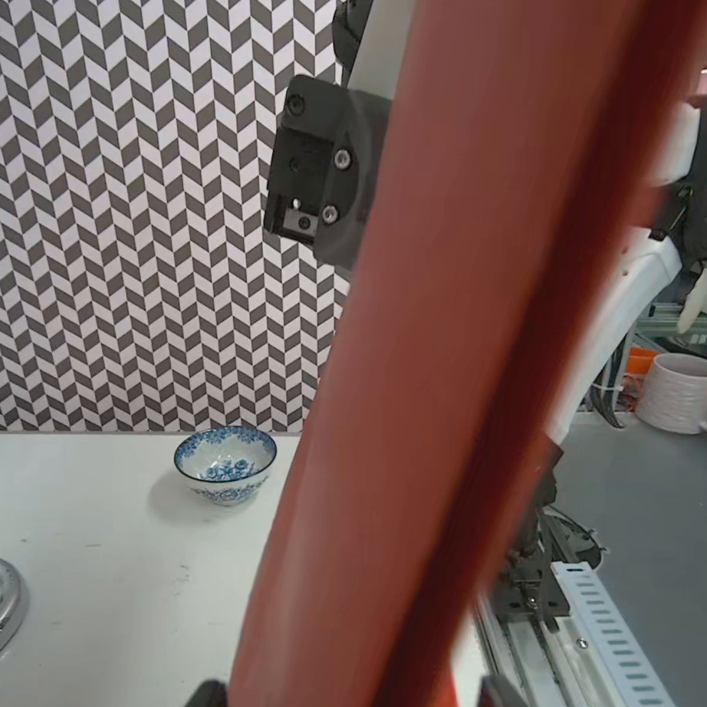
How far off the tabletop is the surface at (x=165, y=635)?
0 millimetres

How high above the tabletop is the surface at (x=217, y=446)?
33 millimetres

